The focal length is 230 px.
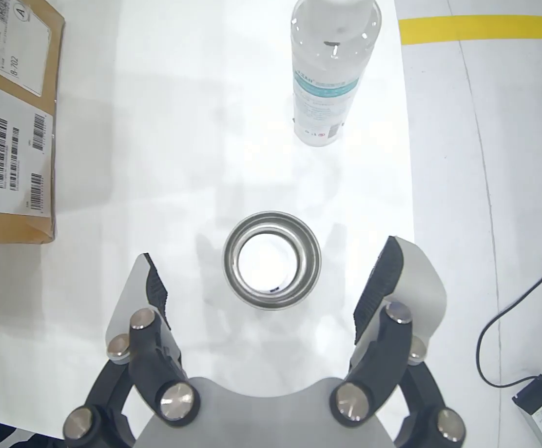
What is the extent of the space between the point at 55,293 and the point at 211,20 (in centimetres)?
31.0

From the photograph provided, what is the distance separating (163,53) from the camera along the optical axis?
230 millimetres

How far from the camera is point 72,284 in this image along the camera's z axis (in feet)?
0.753

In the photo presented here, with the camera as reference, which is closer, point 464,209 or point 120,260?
point 120,260

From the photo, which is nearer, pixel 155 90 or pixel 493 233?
pixel 155 90

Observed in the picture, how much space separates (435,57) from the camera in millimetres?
806

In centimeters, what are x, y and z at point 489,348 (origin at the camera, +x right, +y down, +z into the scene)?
(70.9, 40.5, 70.4)

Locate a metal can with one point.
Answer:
(231, 266)

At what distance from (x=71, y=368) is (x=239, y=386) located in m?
0.170

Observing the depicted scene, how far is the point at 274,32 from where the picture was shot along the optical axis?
0.217 meters

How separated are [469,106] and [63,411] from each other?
123.2cm

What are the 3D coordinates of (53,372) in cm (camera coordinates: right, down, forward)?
(-22.2, 15.1, 22.7)

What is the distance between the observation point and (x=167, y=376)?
0.066m

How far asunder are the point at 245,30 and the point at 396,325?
0.883 feet

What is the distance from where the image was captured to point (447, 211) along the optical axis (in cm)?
77.8

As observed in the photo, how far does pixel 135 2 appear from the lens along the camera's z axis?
0.234m

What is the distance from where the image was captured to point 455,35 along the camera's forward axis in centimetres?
80.5
